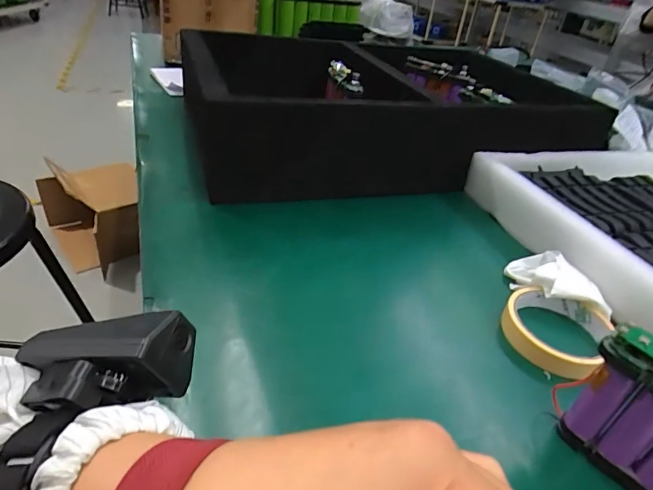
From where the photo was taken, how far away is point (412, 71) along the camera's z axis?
2.551 ft

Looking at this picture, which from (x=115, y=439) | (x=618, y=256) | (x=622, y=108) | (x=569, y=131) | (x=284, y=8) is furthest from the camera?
(x=284, y=8)

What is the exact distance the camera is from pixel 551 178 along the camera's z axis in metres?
0.544

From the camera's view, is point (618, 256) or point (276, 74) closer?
point (618, 256)

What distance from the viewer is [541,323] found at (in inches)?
15.97

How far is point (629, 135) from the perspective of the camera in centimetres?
71.8

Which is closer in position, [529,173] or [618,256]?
[618,256]

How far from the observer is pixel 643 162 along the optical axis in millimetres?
642

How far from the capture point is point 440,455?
0.415ft

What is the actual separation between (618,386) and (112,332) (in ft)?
0.906

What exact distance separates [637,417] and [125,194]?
1364mm

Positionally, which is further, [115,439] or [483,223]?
[483,223]

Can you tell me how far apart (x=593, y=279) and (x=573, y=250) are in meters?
0.033

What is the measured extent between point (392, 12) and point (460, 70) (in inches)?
17.97

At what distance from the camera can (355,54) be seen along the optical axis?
715 mm

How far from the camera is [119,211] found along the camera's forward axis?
1333 mm

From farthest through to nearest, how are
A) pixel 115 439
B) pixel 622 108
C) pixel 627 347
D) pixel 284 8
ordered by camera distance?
pixel 284 8 → pixel 622 108 → pixel 627 347 → pixel 115 439

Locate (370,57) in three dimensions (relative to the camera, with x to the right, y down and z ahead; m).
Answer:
(0.071, -0.305, 0.714)

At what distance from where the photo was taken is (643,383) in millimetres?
246

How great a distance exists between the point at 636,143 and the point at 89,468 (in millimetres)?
849

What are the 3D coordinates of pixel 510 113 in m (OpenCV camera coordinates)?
(0.233, -0.167, 0.552)

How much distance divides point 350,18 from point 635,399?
117.8 centimetres

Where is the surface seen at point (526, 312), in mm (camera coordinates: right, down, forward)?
(187, 63, 409)
